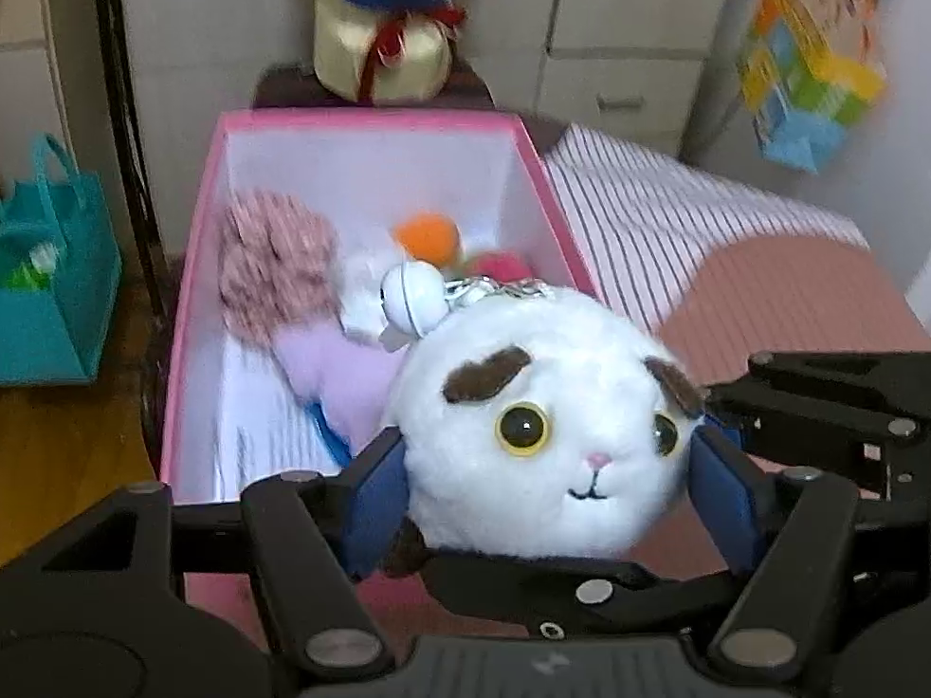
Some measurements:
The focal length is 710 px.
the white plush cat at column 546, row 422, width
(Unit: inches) It's about 2.5 inches across.
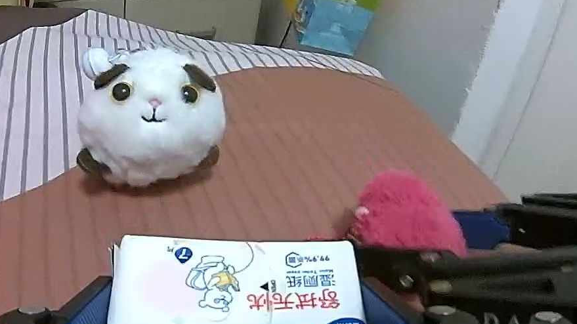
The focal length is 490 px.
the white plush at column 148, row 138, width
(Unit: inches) It's about 2.8 inches across.
